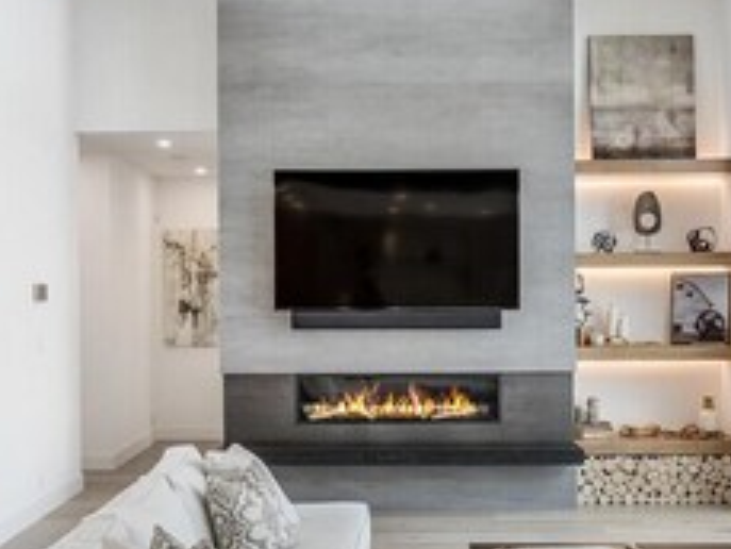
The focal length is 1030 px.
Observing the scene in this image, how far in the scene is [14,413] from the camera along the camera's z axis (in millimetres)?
5852

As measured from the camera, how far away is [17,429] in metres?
5.90

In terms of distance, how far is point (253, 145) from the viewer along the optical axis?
645 centimetres

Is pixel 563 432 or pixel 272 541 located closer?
pixel 272 541

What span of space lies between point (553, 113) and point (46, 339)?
3.46 metres

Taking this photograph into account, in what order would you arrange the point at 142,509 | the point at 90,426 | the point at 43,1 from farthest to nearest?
the point at 90,426 > the point at 43,1 > the point at 142,509

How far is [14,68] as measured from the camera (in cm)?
588

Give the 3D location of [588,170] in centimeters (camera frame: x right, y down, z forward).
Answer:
(144, -67, 667)

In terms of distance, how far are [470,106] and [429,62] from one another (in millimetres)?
382

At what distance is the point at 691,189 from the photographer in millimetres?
6868

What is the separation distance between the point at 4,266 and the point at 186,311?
3655 mm

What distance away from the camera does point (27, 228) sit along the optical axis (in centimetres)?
609

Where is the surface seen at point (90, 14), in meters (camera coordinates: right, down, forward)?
(-1.85, -1.75, 6.94)

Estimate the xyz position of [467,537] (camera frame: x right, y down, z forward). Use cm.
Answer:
(57, 148, 579)

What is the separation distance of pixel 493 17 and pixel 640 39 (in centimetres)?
109

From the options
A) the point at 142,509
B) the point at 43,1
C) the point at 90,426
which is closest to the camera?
the point at 142,509

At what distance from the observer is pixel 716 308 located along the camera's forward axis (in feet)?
22.1

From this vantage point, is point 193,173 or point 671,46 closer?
point 671,46

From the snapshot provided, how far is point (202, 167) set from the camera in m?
8.66

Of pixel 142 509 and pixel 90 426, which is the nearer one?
pixel 142 509

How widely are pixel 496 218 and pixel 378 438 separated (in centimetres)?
155

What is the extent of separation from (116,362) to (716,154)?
187 inches

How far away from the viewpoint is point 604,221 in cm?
688
